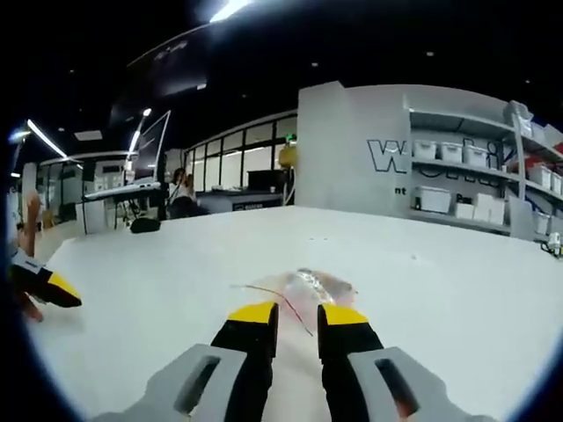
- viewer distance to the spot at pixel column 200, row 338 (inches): 4.7
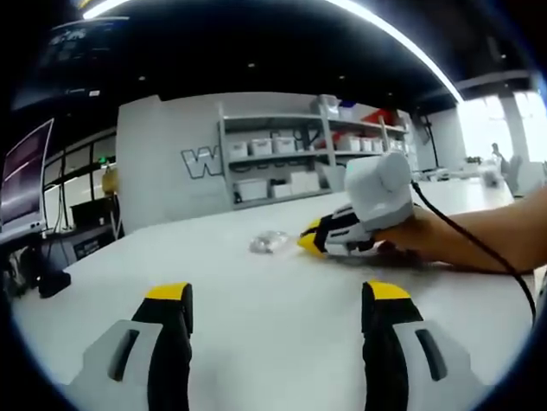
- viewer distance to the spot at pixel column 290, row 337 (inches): 4.5
